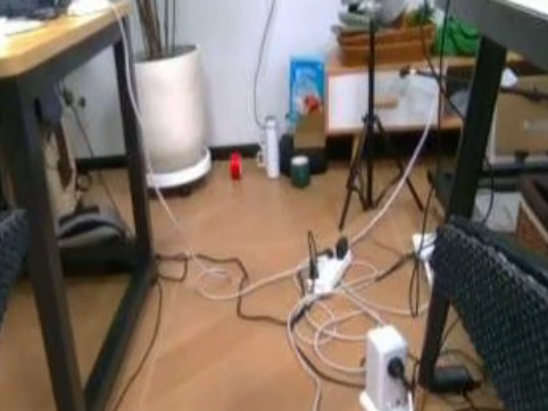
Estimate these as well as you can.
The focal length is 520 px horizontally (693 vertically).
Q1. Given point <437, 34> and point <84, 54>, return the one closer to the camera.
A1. point <84, 54>

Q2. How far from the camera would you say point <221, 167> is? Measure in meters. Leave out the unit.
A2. 2.68

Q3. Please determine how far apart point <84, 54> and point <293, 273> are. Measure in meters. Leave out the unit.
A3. 0.91

